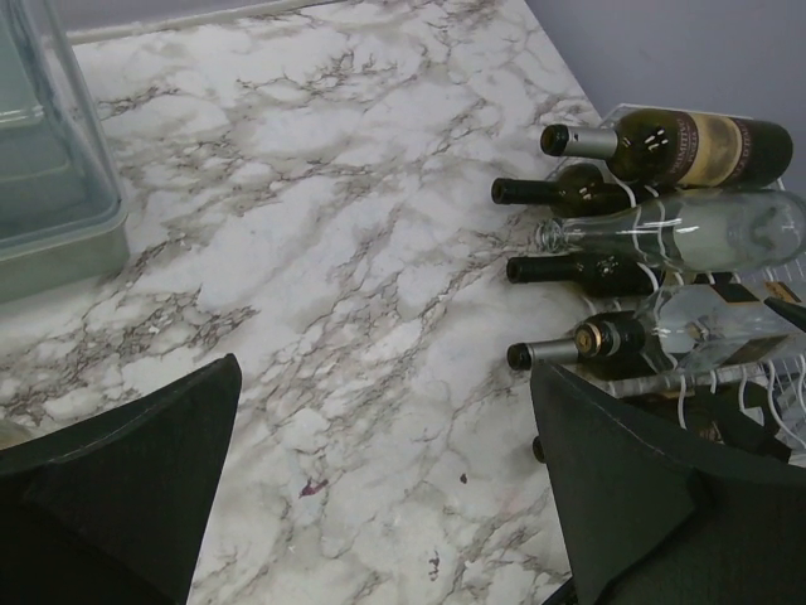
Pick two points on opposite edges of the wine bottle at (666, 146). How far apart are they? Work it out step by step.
Actual size ~ 6.7 cm
Edge pixels: (664, 183), (668, 111)
Size in pixels = sqrt((668 - 664)**2 + (183 - 111)**2) = 72 px
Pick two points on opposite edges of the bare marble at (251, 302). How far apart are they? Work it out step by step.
Actual size ~ 56.5 cm
Edge pixels: (19, 302), (581, 302)
Size in pixels = 581 - 19 = 562 px
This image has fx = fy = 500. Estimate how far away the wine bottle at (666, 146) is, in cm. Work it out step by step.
Distance from the camera = focal length * actual size / size in pixels = 500 * 6.7 / 72 = 46.5 cm
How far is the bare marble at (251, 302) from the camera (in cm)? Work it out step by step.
Distance from the camera = focal length * actual size / size in pixels = 500 * 56.5 / 562 = 50.3 cm
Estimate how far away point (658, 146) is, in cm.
46.9
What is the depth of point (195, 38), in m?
0.535
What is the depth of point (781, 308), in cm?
36.2
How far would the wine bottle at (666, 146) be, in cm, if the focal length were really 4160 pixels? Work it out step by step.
Distance from the camera = focal length * actual size / size in pixels = 4160 * 6.7 / 72 = 387.1 cm
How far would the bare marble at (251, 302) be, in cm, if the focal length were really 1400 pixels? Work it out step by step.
Distance from the camera = focal length * actual size / size in pixels = 1400 * 56.5 / 562 = 140.7 cm
